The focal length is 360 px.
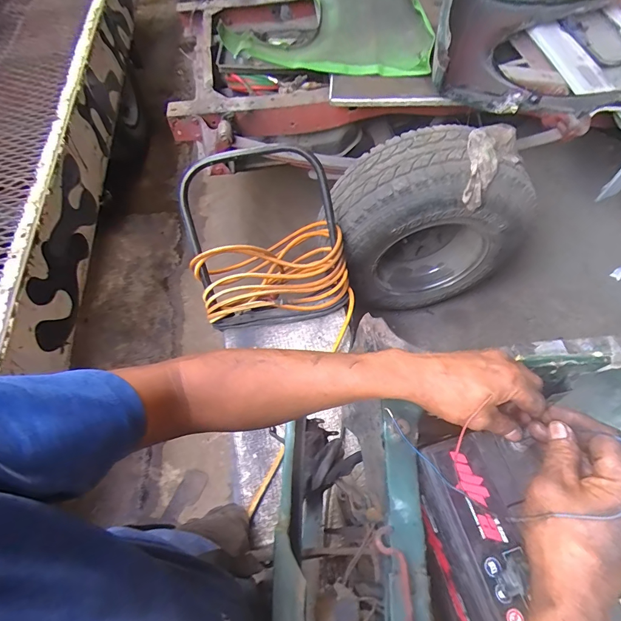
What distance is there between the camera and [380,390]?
1.115 ft

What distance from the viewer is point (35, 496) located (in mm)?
217

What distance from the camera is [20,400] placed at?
0.748 feet

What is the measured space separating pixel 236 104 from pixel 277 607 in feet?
4.411

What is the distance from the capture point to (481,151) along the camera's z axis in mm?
968

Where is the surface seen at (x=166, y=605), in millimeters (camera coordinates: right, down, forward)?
(-110, 224, 273)

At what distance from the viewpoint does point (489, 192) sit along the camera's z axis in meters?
1.007

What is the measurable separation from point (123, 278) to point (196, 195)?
0.604 m

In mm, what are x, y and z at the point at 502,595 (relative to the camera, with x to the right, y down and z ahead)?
(174, 257, 325)

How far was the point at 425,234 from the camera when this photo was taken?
137.6 centimetres

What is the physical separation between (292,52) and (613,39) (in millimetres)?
1120

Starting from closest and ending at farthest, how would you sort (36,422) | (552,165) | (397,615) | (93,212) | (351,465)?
(36,422) < (397,615) < (351,465) < (93,212) < (552,165)

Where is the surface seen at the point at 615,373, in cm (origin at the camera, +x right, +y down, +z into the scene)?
(35.2, 7.3, 41.4)

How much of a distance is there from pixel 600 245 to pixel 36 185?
2.003 metres

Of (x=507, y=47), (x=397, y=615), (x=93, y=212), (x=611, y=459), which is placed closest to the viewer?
(x=611, y=459)

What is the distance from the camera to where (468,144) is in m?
0.999

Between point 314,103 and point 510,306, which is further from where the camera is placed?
point 510,306

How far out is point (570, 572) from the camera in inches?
9.59

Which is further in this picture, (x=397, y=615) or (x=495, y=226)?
(x=495, y=226)

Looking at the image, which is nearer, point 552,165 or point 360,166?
point 360,166

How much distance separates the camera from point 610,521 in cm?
24.6

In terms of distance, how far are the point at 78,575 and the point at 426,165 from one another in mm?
1060
